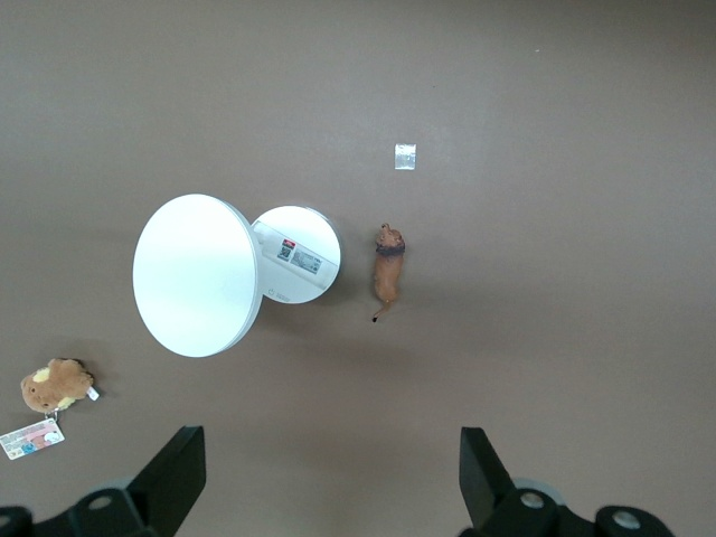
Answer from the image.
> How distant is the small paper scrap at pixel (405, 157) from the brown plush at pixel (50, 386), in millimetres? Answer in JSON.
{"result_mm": 535}
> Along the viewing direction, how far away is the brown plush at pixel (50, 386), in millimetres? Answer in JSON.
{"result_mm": 551}
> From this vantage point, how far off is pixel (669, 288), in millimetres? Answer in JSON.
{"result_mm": 543}
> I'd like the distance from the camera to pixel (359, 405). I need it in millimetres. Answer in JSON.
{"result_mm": 581}
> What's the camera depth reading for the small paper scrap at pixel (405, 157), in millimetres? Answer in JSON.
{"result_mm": 525}
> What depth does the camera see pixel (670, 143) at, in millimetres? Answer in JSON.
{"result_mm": 514}
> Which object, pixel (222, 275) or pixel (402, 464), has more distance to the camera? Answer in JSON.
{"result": "pixel (402, 464)"}
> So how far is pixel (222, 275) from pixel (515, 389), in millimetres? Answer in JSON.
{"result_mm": 432}
